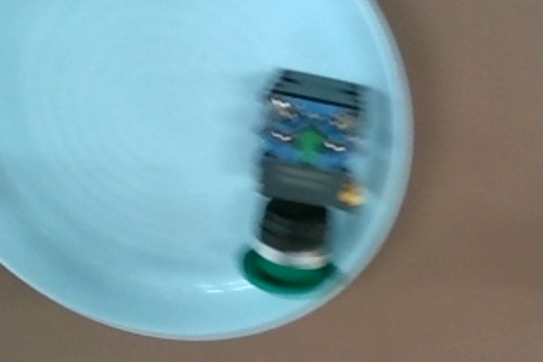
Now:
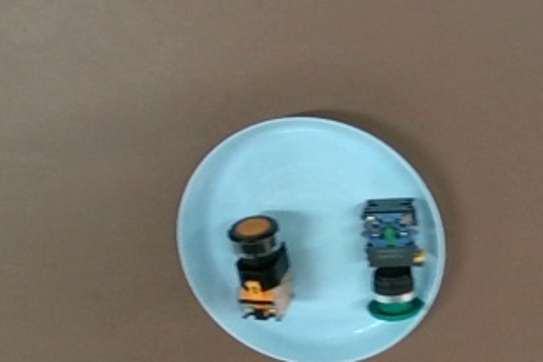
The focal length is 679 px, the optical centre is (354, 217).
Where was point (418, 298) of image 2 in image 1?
[331, 264]
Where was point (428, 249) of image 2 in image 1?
[370, 184]
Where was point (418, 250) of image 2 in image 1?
[350, 183]
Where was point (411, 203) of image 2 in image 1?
[359, 95]
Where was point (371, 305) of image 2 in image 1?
[245, 256]
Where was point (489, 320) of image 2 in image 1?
[428, 319]
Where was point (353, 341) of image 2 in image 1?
[198, 304]
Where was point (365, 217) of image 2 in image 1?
[271, 100]
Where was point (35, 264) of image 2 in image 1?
out of view
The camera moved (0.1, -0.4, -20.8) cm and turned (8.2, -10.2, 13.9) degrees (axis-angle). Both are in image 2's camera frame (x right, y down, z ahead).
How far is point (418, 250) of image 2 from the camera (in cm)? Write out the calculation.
Same point in image 1: (350, 183)
Lens distortion: small
Corrected for the turn = (350, 183) rotated by (-8.2, 10.2, -13.9) degrees = (475, 267)
Parallax in x = 475 − 418 = 57 px
Pixels from centre = 475 − 354 = 121 px
Depth = (focal length × move right − pixels from centre × move ahead) ÷ parallax = (679 × 0.1 − 121 × (-20.8)) ÷ 57 = (67.9 − (-2516.8)) ÷ 57 = 2584.7 ÷ 57 = 45.3 cm
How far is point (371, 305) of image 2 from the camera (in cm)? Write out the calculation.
Same point in image 1: (245, 256)
Lens distortion: small
Corrected for the turn = (245, 256) rotated by (-8.2, 10.2, -13.9) degrees = (389, 364)
Parallax in y = 364 − 305 = 59 px
Pixels from centre = 364 − 217 = 147 px
Depth = (focal length × move down − pixels from centre × move ahead) ÷ parallax = (679 × (-0.4) − 147 × (-20.8)) ÷ 59 = (-271.6 − (-3057.6)) ÷ 59 = 2786 ÷ 59 = 47.2 cm
